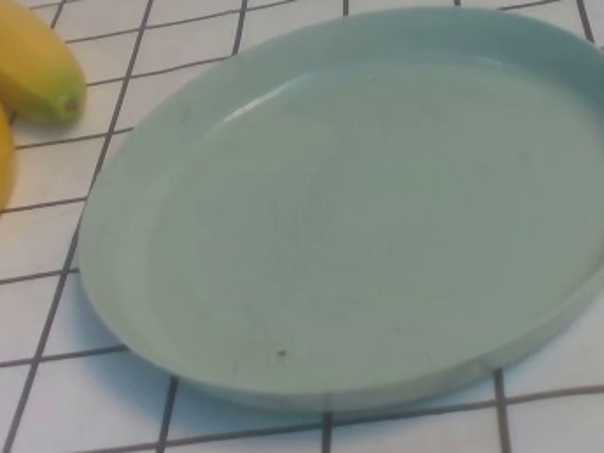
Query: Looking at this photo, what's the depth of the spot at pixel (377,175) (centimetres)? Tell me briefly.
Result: About 35.3 cm.
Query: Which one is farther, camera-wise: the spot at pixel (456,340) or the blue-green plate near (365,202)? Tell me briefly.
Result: My answer is the blue-green plate near (365,202).
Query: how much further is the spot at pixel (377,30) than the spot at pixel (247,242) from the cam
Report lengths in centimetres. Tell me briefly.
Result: 5.8 cm.
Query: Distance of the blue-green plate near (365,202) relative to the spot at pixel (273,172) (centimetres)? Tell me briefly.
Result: Just about 4.0 cm.
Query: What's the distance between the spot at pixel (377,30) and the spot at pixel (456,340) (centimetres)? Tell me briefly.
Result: I'd say 15.4 cm.
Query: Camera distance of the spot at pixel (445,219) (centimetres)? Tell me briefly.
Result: Approximately 32.8 cm.
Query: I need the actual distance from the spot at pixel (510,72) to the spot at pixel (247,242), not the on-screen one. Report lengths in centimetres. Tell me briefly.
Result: Close to 11.5 cm.
